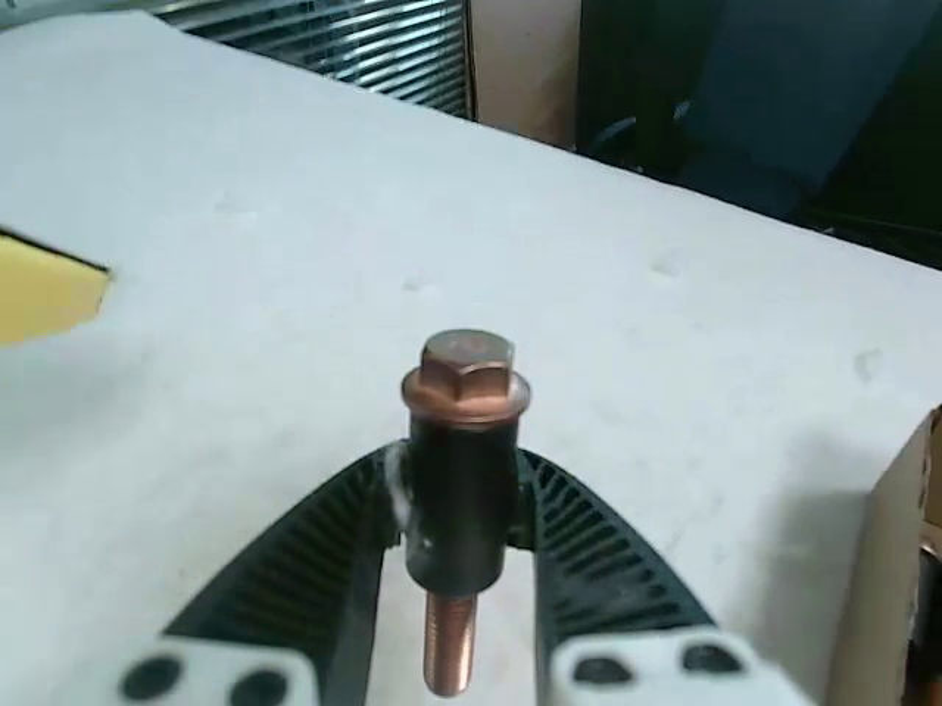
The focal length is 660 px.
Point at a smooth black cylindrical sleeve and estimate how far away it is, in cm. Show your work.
Position in the image: (461, 491)
Endpoints: (410, 507), (512, 508)
Apparent size = √((512 − 410)² + (508 − 507)²) = 102 px
Real size ≈ 1.8 cm
Depth = focal length × real size ÷ apparent size = 660 × 1.8 ÷ 102 = 11.6 cm
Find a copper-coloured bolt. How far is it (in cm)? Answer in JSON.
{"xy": [464, 375], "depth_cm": 10.6}
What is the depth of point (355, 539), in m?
0.104
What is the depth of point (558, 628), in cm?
8.5
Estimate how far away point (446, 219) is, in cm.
40.5
